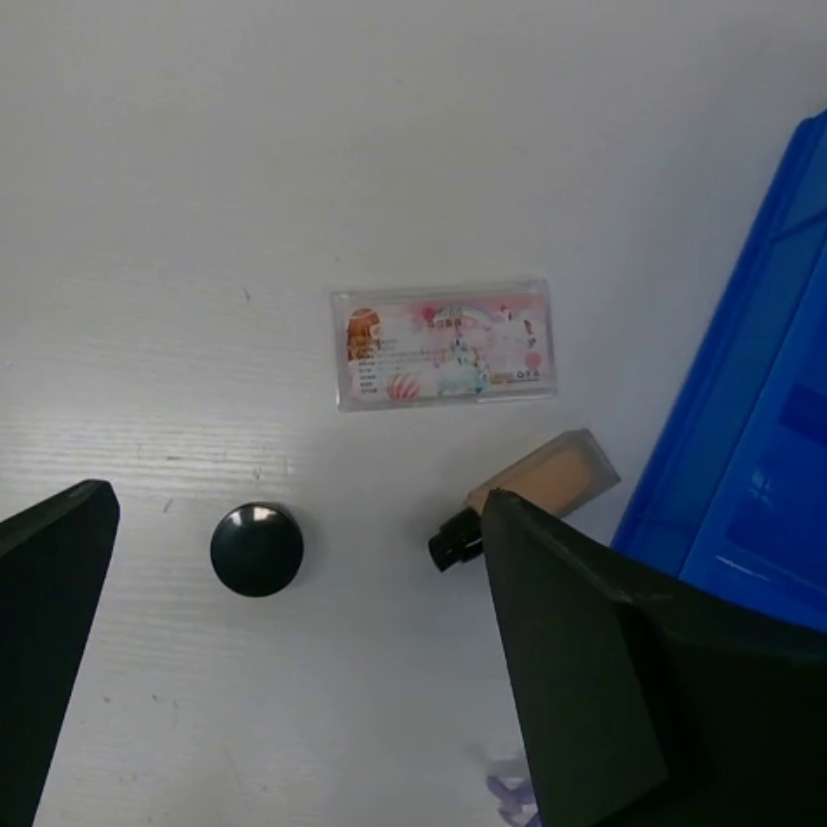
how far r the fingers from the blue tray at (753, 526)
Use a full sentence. The distance separating the blue tray from the fingertips is 319 millimetres.
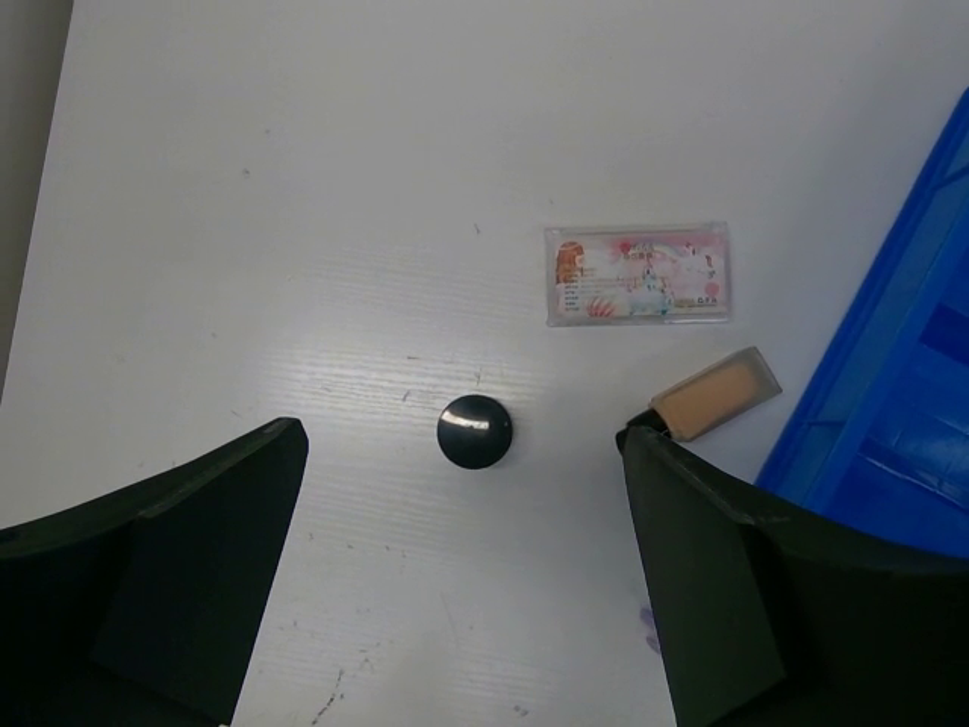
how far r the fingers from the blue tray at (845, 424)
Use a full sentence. The distance separating the blue tray from the fingertips is 235 millimetres.
